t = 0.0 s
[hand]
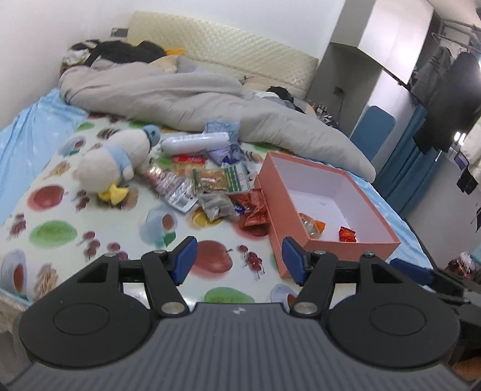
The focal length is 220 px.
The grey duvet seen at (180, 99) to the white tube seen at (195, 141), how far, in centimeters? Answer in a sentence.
Between the grey duvet seen at (180, 99) and the white tube seen at (195, 141), the distance is 27.3 centimetres.

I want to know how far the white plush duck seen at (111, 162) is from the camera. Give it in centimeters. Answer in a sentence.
In camera coordinates, the white plush duck seen at (111, 162) has a depth of 41.3 centimetres.

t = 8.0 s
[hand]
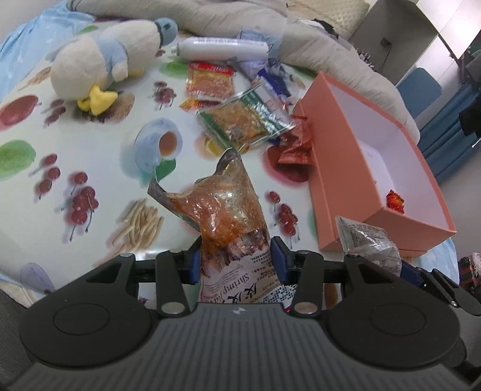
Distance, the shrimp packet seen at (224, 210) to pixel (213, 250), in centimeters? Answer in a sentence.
The 3D distance between the shrimp packet seen at (224, 210) and pixel (213, 250) comes to 2.8 centimetres.

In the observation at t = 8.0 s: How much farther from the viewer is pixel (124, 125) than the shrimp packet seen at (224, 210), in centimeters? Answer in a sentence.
The offset in depth of pixel (124, 125) relative to the shrimp packet seen at (224, 210) is 14.7 centimetres.

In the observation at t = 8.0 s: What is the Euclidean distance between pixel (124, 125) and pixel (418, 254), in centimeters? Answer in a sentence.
distance from pixel (124, 125) to pixel (418, 254) is roughly 61.1 centimetres

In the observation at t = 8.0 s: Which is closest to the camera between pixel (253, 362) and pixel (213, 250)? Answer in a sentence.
The nearer to the camera, of pixel (253, 362) and pixel (213, 250), is pixel (253, 362).

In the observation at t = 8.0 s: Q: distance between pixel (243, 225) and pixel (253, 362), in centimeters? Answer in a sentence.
The direct distance between pixel (243, 225) and pixel (253, 362) works out to 10.7 centimetres.

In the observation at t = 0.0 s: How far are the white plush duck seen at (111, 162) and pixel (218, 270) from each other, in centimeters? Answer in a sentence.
The Euclidean distance from the white plush duck seen at (111, 162) to pixel (218, 270) measures 30.9 centimetres.

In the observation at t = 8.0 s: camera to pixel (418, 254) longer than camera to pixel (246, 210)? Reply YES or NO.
YES.

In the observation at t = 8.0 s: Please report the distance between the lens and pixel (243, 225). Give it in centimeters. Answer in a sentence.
Judging by eye, pixel (243, 225) is 14.6 centimetres from the camera.

